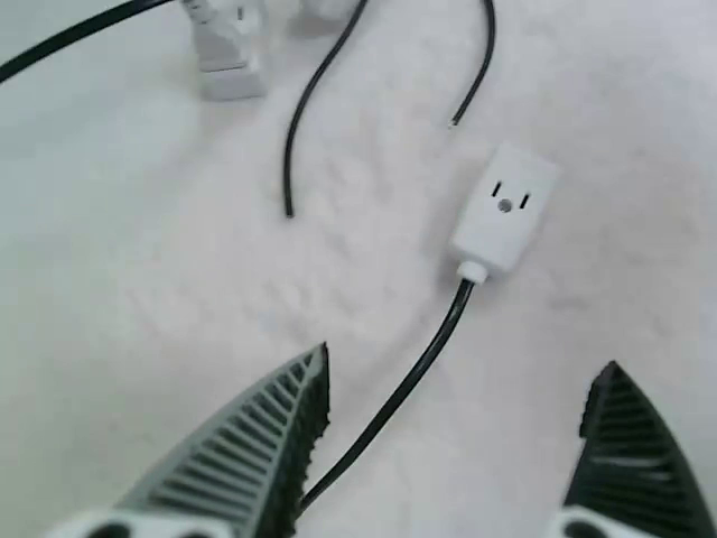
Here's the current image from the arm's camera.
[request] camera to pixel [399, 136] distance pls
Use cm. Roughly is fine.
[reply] It's about 24 cm away.
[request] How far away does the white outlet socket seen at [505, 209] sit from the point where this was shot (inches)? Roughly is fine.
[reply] The white outlet socket seen at [505, 209] sits about 9 in away.
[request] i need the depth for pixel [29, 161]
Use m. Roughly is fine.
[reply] About 0.28 m from the camera.
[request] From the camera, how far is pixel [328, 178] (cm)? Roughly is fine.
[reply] Pixel [328, 178] sits about 24 cm away.
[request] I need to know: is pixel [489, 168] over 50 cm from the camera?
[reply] no
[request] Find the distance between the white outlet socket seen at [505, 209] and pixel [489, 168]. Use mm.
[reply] About 20 mm, straight-line.
